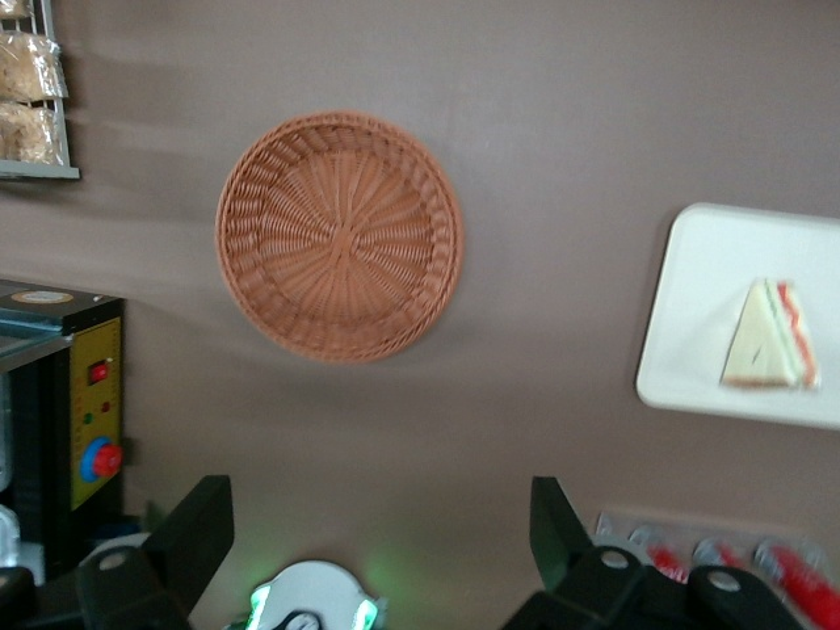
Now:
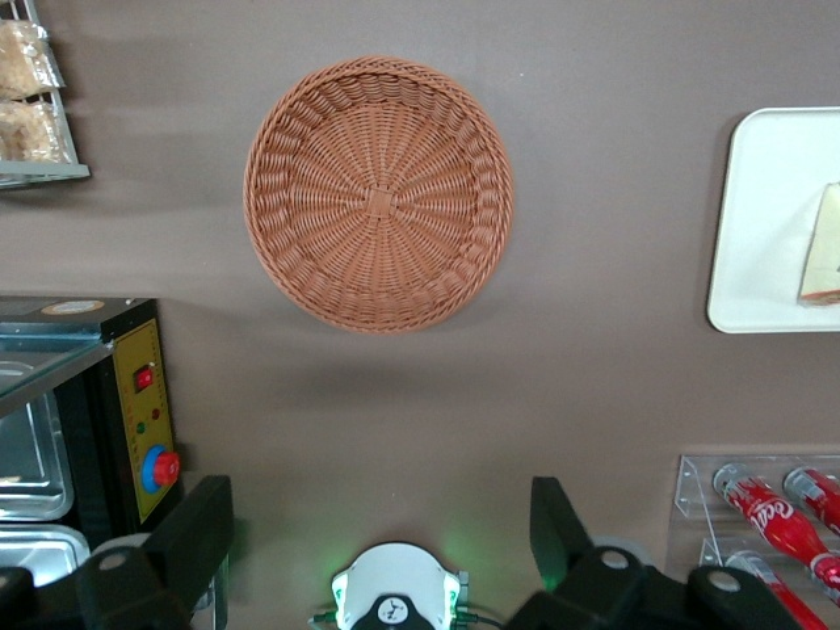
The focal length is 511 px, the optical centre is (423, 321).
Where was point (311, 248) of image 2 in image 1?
[274, 273]
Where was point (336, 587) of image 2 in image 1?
[255, 598]
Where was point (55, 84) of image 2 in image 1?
[59, 94]
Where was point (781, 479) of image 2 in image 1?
[693, 546]
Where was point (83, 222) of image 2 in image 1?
[66, 219]
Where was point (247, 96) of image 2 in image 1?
[235, 128]
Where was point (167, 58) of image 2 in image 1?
[167, 84]
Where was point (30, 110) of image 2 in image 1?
[32, 114]
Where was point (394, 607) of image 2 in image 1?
[305, 622]
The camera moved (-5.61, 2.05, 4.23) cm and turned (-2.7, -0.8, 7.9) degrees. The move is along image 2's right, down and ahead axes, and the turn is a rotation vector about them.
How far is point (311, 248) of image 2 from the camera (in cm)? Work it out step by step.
Match in image 1: (274, 273)
Lens distortion: small
Corrected for the turn = (274, 273) rotated by (2.7, 0.8, -7.9) degrees = (274, 269)
Disparity in x = 274 - 311 = -37 px
Pixels from centre = 274 - 423 = -149 px
Depth = (focal length × move right - pixels from centre × move ahead) / disparity = (511 × (-5.61) - (-149) × 4.23) / (-37) = (-2866.71 - (-630.27)) / (-37) = -2236.44 / (-37) = 60.4 cm
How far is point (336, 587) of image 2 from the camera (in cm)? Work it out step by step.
Match in image 1: (255, 598)
Lens distortion: small
Corrected for the turn = (255, 598) rotated by (2.7, 0.8, -7.9) degrees = (304, 586)
Disparity in x = 304 - 336 = -32 px
Pixels from centre = 304 - 423 = -119 px
Depth = (focal length × move right - pixels from centre × move ahead) / disparity = (511 × (-5.61) - (-119) × 4.23) / (-32) = (-2866.71 - (-503.37)) / (-32) = -2363.34 / (-32) = 73.9 cm
